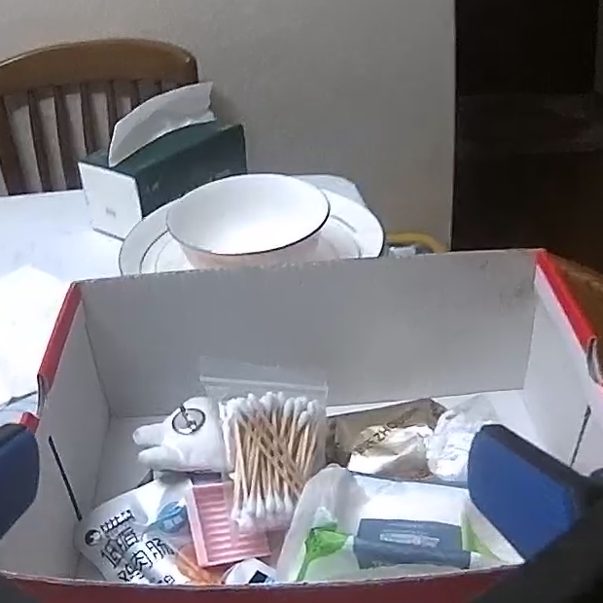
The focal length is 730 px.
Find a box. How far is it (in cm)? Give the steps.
Location: (199, 155)
Edges: (87, 201), (245, 155)
Apparent span = √((245 − 87)² + (201 − 155)²) = 165 px
Actual span ≈ 16.3 cm
Distance = focal length × actual span ÷ apparent span = 730 × 16.3 ÷ 165 = 72.1 cm
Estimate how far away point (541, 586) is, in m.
0.065
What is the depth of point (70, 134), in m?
1.412
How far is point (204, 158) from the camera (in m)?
0.688
